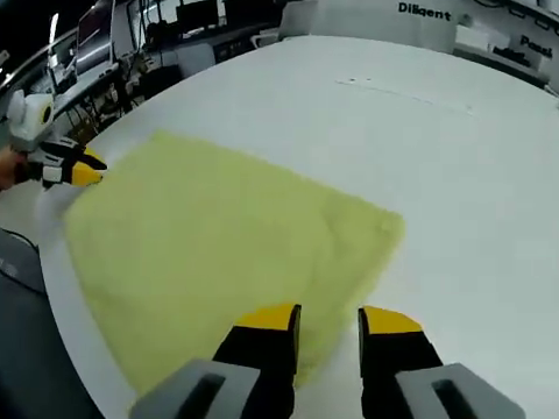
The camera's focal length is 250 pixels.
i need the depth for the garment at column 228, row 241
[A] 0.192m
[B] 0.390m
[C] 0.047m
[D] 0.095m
[A] 0.192m
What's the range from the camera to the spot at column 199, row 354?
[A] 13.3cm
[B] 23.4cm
[A] 13.3cm
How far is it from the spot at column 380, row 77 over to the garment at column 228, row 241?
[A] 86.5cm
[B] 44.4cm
[B] 44.4cm
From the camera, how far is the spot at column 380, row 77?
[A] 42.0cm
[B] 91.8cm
[A] 42.0cm
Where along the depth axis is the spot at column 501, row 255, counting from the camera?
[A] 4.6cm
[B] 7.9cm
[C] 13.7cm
[C] 13.7cm
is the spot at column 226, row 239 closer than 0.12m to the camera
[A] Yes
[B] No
[B] No
